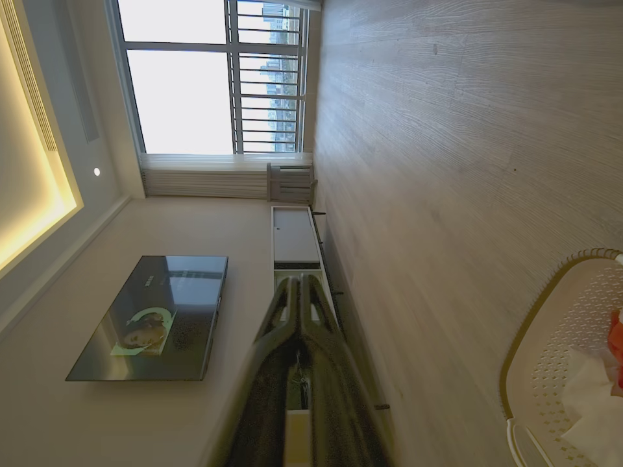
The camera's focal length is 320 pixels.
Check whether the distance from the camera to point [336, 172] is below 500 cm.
Yes.
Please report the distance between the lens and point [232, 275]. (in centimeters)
259 cm.
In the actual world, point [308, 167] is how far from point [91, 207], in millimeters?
2487 mm.
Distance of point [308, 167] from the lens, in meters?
3.64 m.
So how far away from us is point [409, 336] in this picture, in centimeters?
123 cm.
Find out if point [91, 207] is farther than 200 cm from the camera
Yes.
